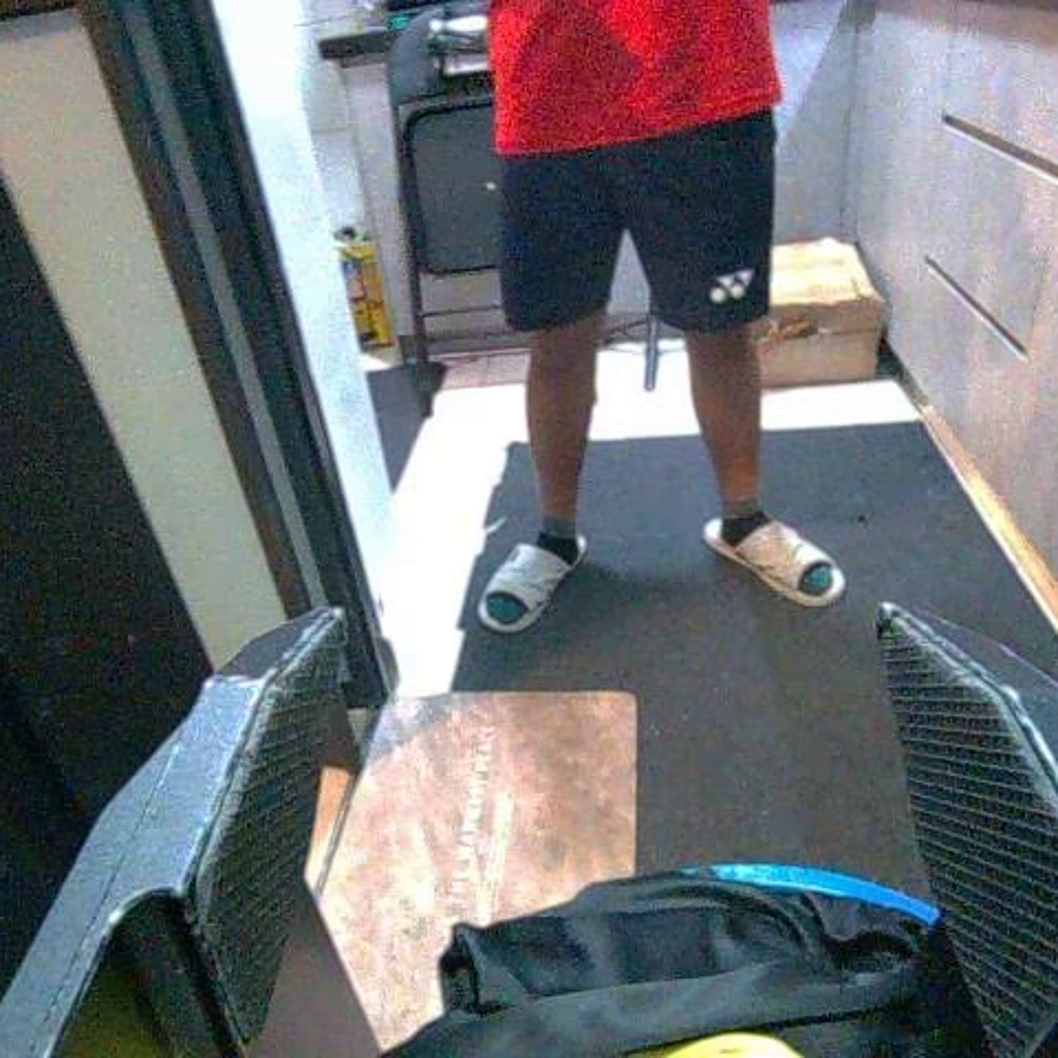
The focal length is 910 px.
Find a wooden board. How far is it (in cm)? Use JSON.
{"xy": [494, 799], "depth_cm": 115.4}
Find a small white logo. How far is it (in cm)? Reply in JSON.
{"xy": [730, 287], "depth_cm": 118.9}
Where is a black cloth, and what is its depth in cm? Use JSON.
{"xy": [655, 959], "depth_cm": 37.7}
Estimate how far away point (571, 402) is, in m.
1.345
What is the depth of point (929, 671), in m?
0.101
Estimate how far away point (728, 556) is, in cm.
151.5
